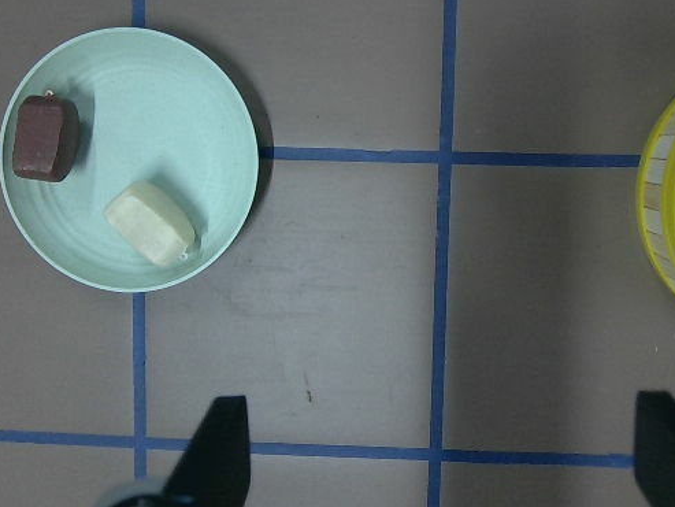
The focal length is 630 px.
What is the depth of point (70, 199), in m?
0.501
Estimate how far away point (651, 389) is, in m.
0.497
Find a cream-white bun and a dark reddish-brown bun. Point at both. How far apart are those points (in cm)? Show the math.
Cream-white bun: pixel (154, 225), depth ≈ 45.9 cm
Dark reddish-brown bun: pixel (43, 137), depth ≈ 45.9 cm
Gap across the image ≈ 10.3 cm
Depth gap = 45.9 - 45.9 = 0.0 cm
Distance = sqrt(gap across the image^2 + depth gap^2) = sqrt(10.3^2 + 0.0^2) = 10.3 cm
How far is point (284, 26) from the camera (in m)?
0.490
